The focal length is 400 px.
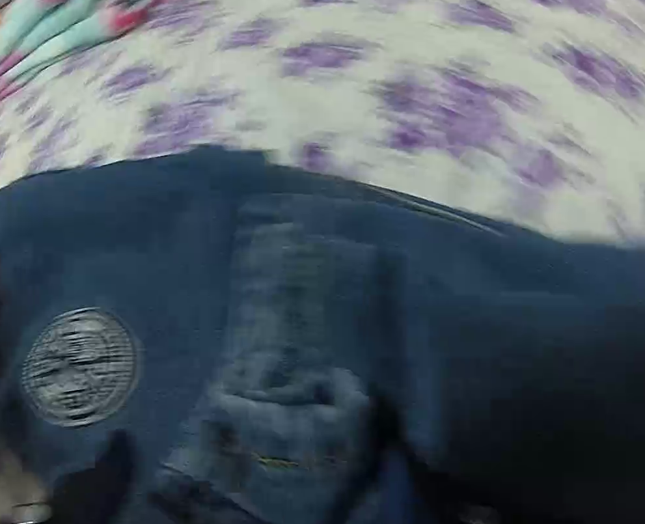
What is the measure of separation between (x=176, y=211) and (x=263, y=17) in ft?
0.633

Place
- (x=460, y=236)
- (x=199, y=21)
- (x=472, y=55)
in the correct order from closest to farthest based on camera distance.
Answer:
(x=460, y=236) → (x=472, y=55) → (x=199, y=21)

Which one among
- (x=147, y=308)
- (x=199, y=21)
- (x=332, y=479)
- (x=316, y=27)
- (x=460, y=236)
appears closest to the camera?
(x=332, y=479)

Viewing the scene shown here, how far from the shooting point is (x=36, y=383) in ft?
0.438

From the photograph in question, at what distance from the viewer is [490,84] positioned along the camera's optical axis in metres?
0.167

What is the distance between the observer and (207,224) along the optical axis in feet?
0.504

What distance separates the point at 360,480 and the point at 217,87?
23.0cm

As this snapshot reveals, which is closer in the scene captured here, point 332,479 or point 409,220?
point 332,479

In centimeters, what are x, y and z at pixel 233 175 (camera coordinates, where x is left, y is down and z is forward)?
(3.5, -3.6, 15.8)

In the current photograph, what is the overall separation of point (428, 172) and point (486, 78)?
6.7cm

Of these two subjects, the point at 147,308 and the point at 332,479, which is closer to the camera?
the point at 332,479

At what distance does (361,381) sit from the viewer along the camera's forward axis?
3.94 inches

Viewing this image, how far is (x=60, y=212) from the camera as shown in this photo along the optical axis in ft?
0.545

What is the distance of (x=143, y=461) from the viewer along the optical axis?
11.8cm

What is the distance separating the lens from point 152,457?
0.388 feet

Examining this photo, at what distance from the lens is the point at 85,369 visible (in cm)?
13.6

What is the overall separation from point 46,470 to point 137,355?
0.229 feet

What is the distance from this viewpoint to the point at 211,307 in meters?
0.141

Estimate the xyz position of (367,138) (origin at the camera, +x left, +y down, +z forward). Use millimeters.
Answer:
(-21, -56, 175)

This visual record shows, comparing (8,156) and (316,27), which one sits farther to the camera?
(8,156)

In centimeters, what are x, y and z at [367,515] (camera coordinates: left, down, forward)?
(-1.4, 6.3, 8.8)

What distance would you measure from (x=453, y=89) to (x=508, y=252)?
94 mm

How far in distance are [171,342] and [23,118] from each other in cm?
40.3
